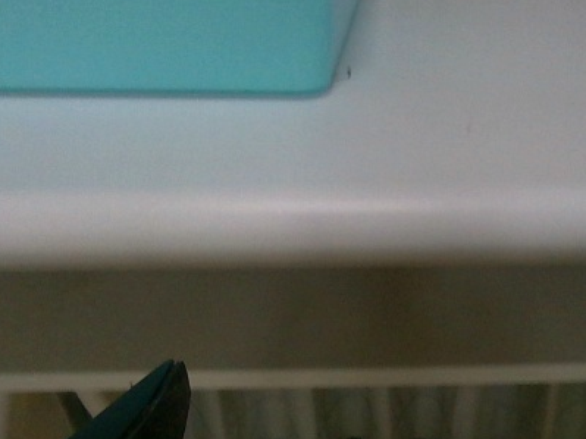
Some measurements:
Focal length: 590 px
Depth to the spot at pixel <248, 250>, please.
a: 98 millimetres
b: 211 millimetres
b: 211 millimetres
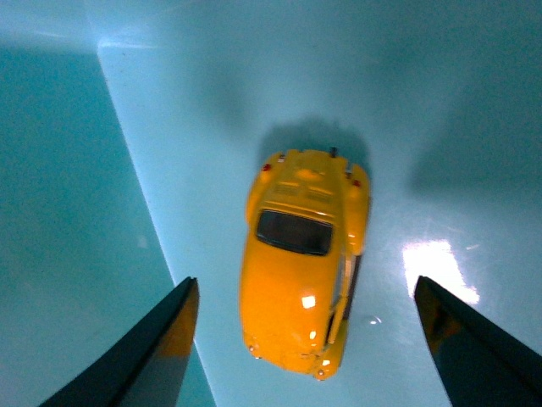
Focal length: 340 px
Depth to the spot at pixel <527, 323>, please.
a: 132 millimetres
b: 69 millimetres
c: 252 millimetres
a: 132 millimetres
